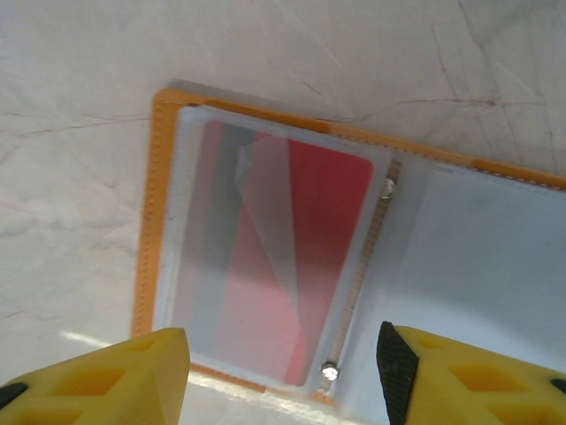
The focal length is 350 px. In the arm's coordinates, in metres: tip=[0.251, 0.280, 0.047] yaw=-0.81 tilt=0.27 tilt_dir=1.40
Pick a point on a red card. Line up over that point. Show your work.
Red card: pixel (292, 266)
Spot straight below the gripper: (296, 299)
Error right in the image ≈ -0.001 m
Error up in the image ≈ 0.012 m
Image right, in the arm's axes = (cos(yaw), sin(yaw)) = (cos(-0.81), sin(-0.81)) = (0.689, -0.724)
Image up, in the arm's axes = (-sin(yaw), cos(yaw)) = (0.724, 0.689)
Move = error right * image right + error up * image up = -0.001 * (0.689, -0.724) + 0.012 * (0.724, 0.689) = (0.008, 0.009) m
Target = tip + move = (0.251, 0.280) + (0.008, 0.009) = (0.259, 0.289) m
Distance to move = sqrt(0.008^2 + 0.009^2) = 0.012 m
Already lined up (within 0.02 m)? 0.012 < 0.02, so yes
